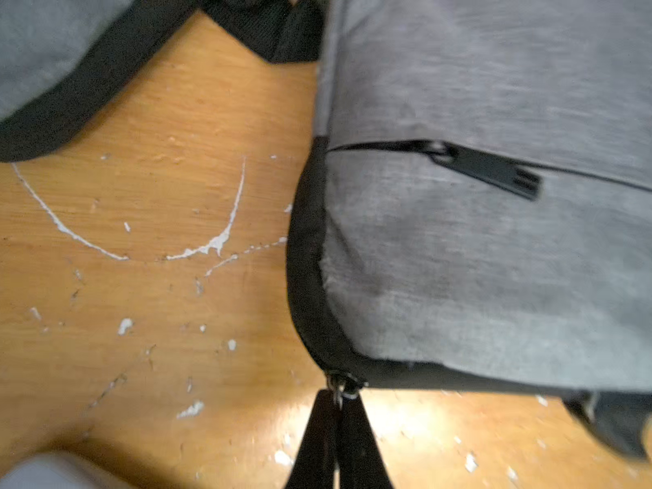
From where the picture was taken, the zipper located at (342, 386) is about 0.089 meters away.
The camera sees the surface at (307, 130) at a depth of 0.143 meters.
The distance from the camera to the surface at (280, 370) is 0.134 meters.
